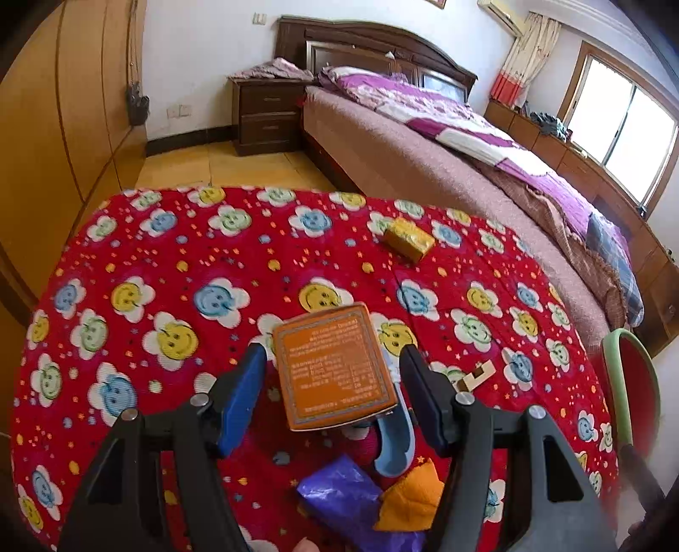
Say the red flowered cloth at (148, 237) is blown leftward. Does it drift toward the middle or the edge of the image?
The edge

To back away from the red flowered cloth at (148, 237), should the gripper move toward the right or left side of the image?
Right

